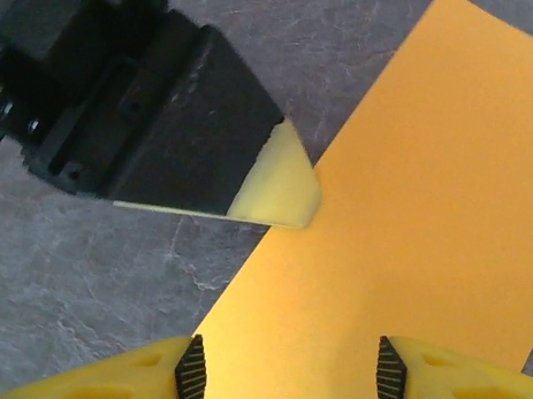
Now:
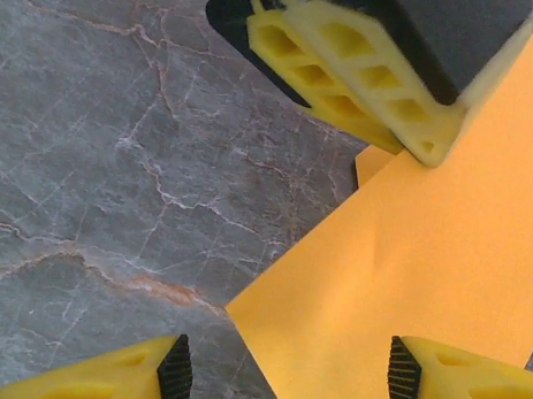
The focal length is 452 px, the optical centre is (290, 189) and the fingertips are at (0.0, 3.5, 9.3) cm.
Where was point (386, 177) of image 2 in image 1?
[272, 239]
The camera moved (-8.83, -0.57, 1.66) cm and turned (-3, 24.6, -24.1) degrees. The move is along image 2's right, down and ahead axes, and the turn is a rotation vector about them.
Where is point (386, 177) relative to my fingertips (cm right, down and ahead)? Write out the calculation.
Same point in image 1: (272, 239)
Lens distortion: small
With the camera's turn undone = (272, 239) rotated by (3, -24.6, 24.1) degrees = (50, 163)
Parallax in x = 50 - 386 = -336 px
Pixels from centre = 50 - 290 = -240 px
Depth = (focal length × move right - pixels from centre × move ahead) / parallax = (452 × (-8.83) - (-240) × 1.66) / (-336) = (-3991.16 - (-398.4)) / (-336) = -3592.76 / (-336) = 10.7 cm
Right of the camera = (x - centre x) × depth / focal length = (386 - 290) × 10.7 / 452 = 2.3 cm
Down from the camera = (y - centre y) × depth / focal length = (177 - 189) × 10.7 / 452 = -0.3 cm
Offset = (right, down, depth) - fingertips = (2.3, -0.3, 10.7) - (0.0, 3.5, 9.3) = (2.3, -3.8, 1.4) cm
If I closed now, would that point be between the fingertips? no
